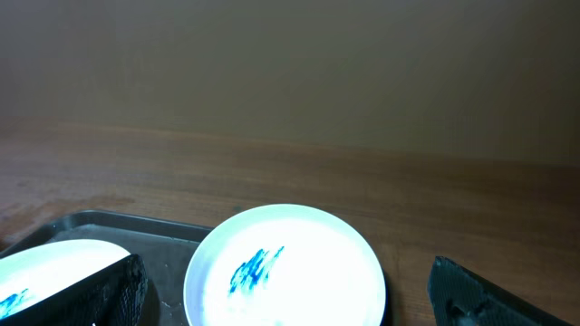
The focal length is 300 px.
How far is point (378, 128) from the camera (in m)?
0.59
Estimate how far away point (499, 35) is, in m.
0.49
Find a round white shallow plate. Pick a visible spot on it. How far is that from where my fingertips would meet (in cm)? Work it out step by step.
Where the fingertips would meet: at (286, 269), depth ≈ 9.5 cm
Round white shallow plate: at (285, 270), depth ≈ 30.3 cm
Forward = object depth − fingertip depth = 30.3 − 9.5 = 20.8 cm
Right of the fingertips ≈ -0.2 cm
Down from the fingertips ≈ 7.7 cm
Distance = √(forward² + right² + down²) = √(20.8² + (-0.2)² + 7.7²) = 22.2 cm
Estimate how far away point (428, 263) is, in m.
0.34
